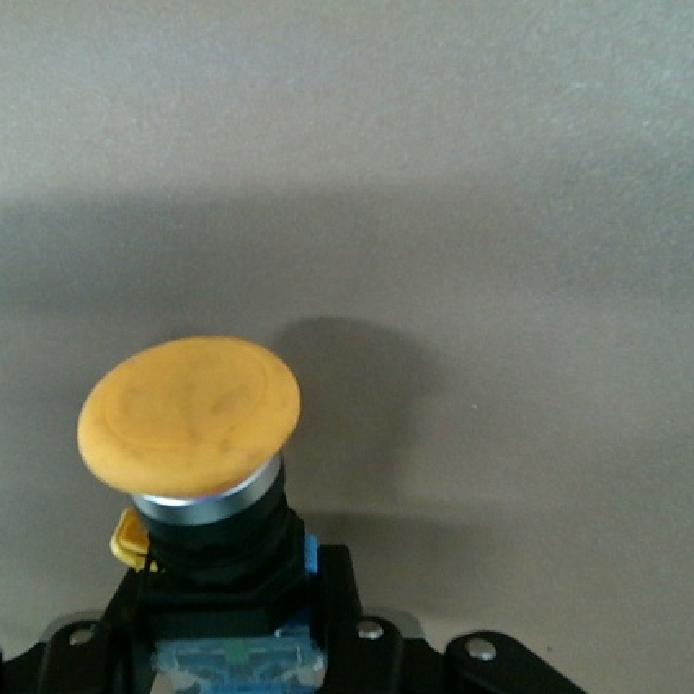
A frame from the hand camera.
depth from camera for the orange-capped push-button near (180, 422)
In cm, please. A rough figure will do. It's roughly 11 cm from the lens.
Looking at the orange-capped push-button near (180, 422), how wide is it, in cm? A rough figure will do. Just about 4 cm.
